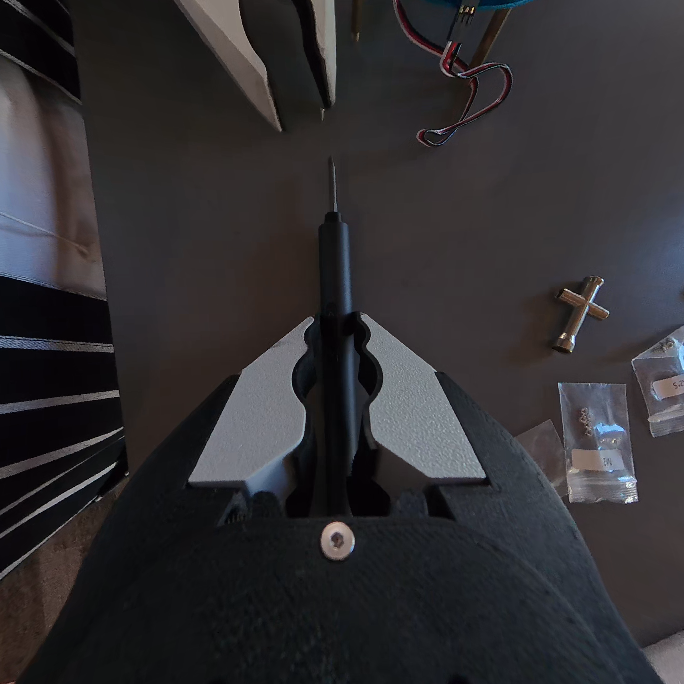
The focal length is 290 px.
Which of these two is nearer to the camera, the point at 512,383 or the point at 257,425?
the point at 257,425

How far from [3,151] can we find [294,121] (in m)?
0.157

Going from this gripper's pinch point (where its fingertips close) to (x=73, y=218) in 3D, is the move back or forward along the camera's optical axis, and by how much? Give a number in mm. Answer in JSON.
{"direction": "forward", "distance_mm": 29}

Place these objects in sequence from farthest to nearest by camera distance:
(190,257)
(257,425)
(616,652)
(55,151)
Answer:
(55,151), (190,257), (257,425), (616,652)

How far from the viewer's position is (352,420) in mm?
142

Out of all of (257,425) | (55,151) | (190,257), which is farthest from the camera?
(55,151)

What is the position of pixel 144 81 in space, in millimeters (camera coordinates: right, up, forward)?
(-110, 145, 160)

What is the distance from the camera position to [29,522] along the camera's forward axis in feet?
0.672

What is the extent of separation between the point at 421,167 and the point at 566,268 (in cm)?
10.1

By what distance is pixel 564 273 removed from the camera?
0.165 metres

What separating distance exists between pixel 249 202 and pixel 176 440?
134 mm

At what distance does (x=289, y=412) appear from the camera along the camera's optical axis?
0.081 m

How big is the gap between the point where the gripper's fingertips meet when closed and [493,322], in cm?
8.7

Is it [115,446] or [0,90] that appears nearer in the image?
[0,90]

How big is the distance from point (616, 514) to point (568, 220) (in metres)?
0.166

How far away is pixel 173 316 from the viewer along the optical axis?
0.152 m

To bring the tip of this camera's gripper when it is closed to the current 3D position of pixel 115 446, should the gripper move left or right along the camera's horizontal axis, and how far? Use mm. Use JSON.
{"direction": "left", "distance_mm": 211}

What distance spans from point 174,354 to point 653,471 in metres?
0.269

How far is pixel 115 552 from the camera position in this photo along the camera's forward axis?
0.052m

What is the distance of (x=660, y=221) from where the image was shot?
0.170 meters

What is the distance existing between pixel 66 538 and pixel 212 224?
1559mm

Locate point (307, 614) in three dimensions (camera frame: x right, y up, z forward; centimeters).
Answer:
(-0.5, -4.0, 4.2)

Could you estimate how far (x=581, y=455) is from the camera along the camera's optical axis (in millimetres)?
153

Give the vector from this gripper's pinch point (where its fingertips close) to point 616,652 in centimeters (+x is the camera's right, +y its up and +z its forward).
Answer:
(4.1, -5.8, -11.2)

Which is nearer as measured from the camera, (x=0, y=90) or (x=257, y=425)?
(x=257, y=425)

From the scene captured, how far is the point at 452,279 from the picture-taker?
162 mm

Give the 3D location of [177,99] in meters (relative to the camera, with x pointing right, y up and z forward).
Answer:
(-0.092, 0.135, 0.160)
